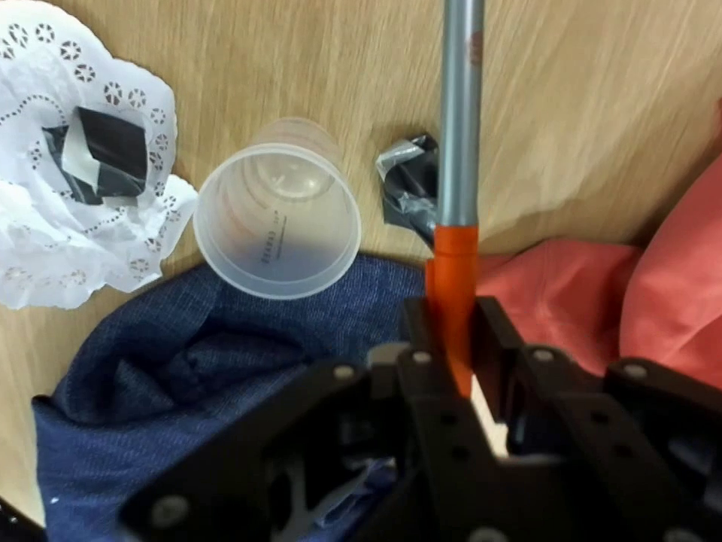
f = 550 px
please estimate depth for the spot at pixel [633, 484]
Use centimetres. A rough figure will do.
8
please estimate depth for the spot at pixel [505, 62]
Use centimetres. A rough figure will do.
38
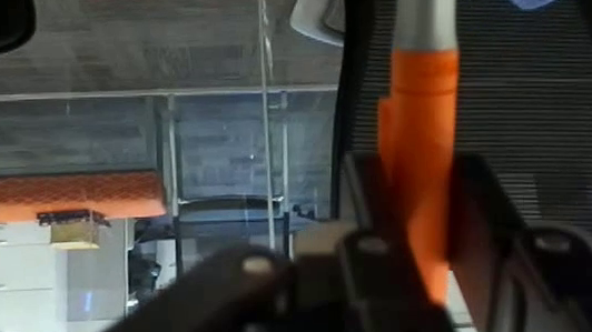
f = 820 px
please estimate depth for the spot at pixel [274, 24]
Use centimetres. A rough figure will do.
309
please estimate depth for the spot at pixel [59, 218]
Use centimetres. A rough figure will do.
424
